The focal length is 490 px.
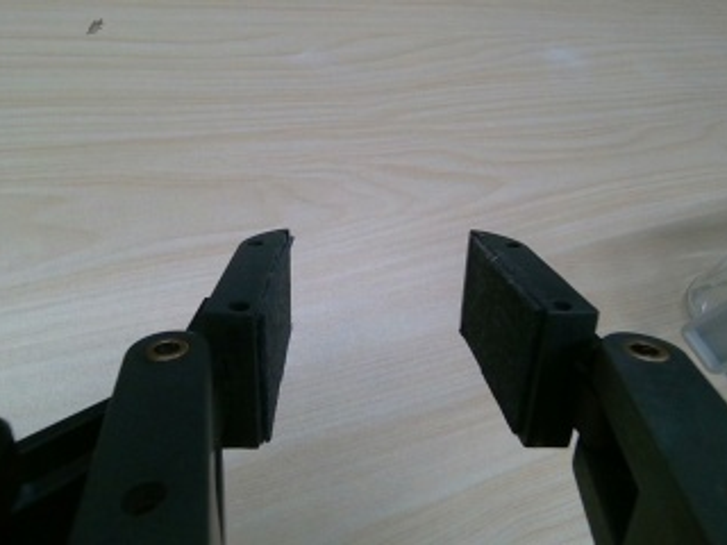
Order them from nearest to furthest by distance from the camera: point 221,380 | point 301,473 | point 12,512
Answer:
point 12,512, point 221,380, point 301,473

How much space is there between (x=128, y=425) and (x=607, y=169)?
1.019 ft

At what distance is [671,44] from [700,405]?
475mm

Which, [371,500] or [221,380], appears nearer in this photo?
[221,380]

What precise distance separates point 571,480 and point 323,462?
0.093 metres

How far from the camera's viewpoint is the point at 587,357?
81mm

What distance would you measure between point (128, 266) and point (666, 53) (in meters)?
0.450

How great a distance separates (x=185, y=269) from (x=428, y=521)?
129 mm

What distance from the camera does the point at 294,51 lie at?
0.955 ft

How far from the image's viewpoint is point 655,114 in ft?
1.158

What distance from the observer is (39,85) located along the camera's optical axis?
0.229 meters

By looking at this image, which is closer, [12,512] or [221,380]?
[12,512]

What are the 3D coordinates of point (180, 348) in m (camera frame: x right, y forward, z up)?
(-0.028, 0.075, -0.012)

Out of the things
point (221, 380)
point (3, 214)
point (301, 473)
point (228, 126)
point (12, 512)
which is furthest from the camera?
point (228, 126)

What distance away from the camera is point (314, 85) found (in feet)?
0.912

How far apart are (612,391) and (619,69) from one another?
1.265 feet

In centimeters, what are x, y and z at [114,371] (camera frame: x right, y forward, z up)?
(-8.5, 16.6, -3.4)

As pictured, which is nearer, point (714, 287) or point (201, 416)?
point (201, 416)

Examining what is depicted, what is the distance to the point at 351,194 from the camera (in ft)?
0.781

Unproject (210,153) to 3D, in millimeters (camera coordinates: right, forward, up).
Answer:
(-73, 231, 57)

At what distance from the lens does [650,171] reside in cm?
31.2

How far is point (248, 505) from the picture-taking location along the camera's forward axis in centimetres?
15.3

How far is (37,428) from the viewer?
150 millimetres
